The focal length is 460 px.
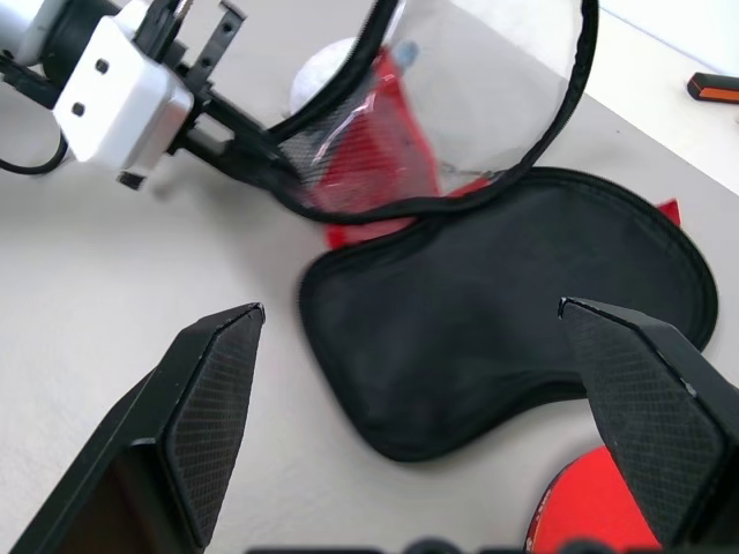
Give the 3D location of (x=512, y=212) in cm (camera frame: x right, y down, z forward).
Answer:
(10.0, -4.3, 30.8)

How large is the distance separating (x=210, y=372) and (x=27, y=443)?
17.6 cm

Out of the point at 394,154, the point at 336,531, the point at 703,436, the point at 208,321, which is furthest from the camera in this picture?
the point at 394,154

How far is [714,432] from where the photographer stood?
0.060 metres

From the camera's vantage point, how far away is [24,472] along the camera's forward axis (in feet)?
0.605

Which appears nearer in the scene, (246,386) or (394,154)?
(246,386)

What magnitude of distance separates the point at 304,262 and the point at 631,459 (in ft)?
0.673

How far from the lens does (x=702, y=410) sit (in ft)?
0.201

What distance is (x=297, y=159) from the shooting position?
255 millimetres

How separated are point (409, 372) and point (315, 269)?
7.9cm

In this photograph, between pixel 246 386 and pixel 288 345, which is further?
pixel 288 345

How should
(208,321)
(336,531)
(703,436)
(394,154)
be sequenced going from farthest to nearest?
(394,154), (336,531), (208,321), (703,436)

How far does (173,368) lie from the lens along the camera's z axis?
70mm

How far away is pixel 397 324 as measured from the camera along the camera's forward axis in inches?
9.65

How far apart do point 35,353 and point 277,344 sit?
113 millimetres

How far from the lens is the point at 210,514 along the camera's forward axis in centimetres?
7.3

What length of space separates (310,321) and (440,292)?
77 millimetres

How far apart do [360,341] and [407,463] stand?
0.209 feet

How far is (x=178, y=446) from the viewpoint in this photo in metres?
0.062

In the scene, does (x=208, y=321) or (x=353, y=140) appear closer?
(x=208, y=321)

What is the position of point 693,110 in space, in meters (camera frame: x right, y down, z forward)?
(0.339, -0.171, 0.465)

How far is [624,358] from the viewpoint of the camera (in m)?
0.080

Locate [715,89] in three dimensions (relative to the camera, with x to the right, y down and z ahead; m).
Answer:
(0.367, -0.196, 0.471)
